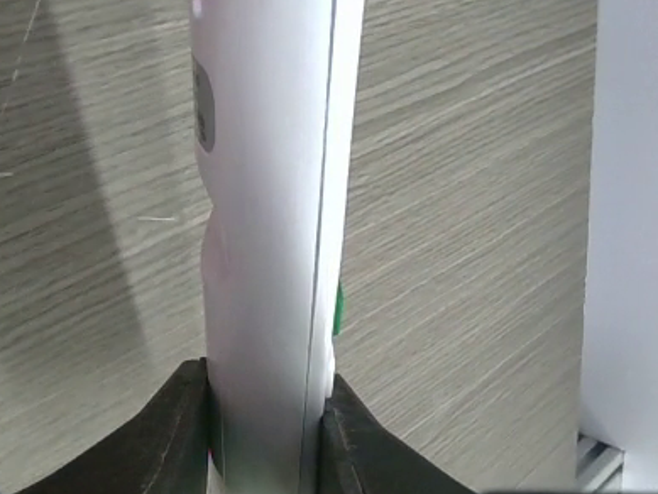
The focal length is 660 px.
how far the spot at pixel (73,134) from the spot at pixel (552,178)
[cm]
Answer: 24.1
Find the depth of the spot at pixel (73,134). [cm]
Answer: 17.1
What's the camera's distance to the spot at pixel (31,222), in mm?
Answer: 167
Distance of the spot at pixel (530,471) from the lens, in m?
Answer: 0.392
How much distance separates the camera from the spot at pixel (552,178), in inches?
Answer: 13.3
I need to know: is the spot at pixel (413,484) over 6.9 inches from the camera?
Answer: No.
